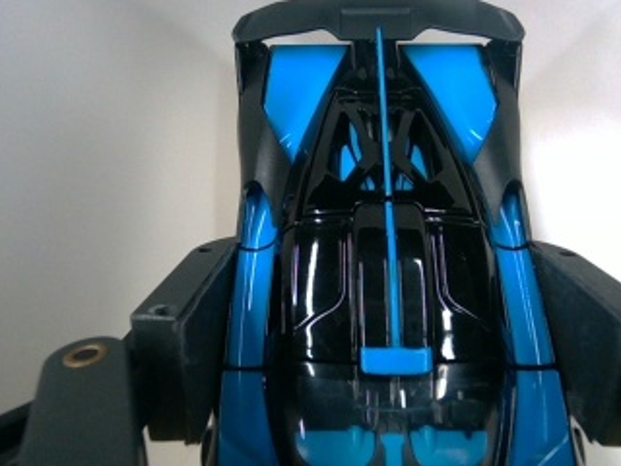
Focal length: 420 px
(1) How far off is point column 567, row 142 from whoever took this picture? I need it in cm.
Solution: Approximately 18.7 centimeters.
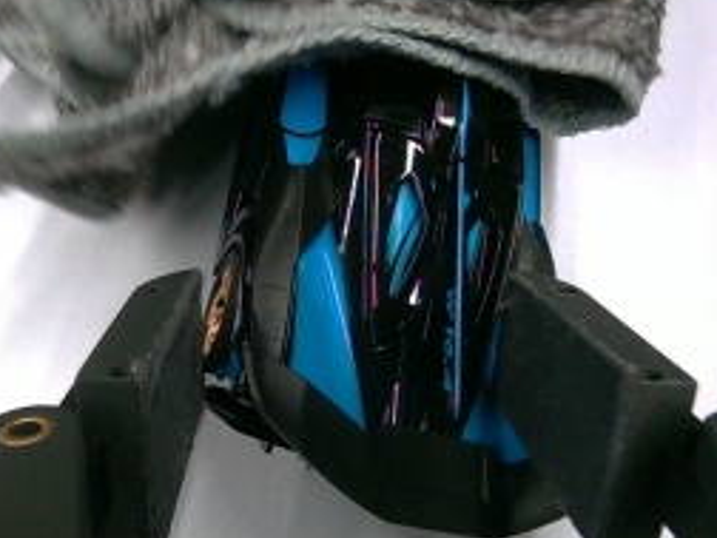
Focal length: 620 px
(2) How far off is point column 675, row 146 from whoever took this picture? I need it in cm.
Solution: Approximately 16.8 centimeters.
